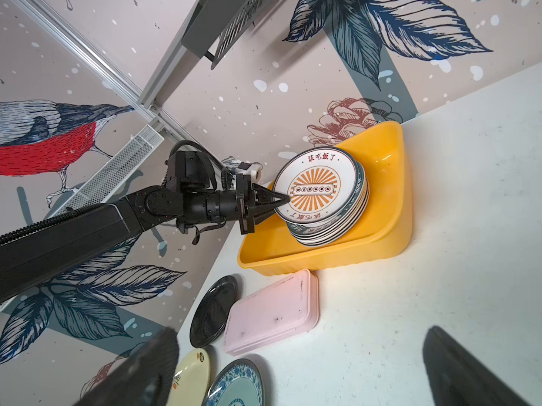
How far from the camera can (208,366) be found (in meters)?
0.484

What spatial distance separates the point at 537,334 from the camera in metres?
0.195

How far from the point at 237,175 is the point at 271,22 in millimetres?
305

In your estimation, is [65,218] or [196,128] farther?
[196,128]

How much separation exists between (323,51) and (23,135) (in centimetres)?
69.3

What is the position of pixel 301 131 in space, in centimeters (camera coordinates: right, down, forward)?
(8.7, -18.2, 66.4)

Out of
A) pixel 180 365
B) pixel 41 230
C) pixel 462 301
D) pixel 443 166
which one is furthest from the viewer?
pixel 180 365

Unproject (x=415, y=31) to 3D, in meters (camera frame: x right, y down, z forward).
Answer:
(0.257, -0.286, 0.407)

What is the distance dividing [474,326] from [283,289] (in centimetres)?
27.1

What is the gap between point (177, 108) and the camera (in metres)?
0.791

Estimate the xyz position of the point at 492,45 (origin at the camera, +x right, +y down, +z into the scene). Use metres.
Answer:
(0.375, -0.249, 0.369)

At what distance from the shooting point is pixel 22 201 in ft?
2.019

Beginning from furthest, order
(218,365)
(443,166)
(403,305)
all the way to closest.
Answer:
(218,365) > (443,166) > (403,305)

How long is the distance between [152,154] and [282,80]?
17.97 inches

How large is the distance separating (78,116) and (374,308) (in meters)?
0.811

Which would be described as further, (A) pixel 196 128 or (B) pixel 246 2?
(A) pixel 196 128

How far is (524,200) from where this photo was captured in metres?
0.256

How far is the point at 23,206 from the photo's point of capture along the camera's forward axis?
2.015ft

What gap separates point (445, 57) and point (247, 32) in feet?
1.307

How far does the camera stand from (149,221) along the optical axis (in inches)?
15.84

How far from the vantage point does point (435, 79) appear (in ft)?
1.447

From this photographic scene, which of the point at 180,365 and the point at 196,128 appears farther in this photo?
the point at 196,128

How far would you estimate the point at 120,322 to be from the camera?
0.673 m
